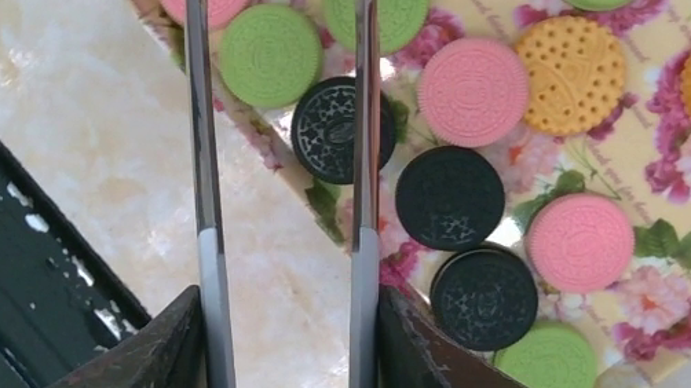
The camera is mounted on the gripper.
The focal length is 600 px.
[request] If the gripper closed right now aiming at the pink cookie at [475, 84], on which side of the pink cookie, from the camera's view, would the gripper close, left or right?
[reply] Left.
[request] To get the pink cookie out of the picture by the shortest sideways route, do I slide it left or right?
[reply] Right.
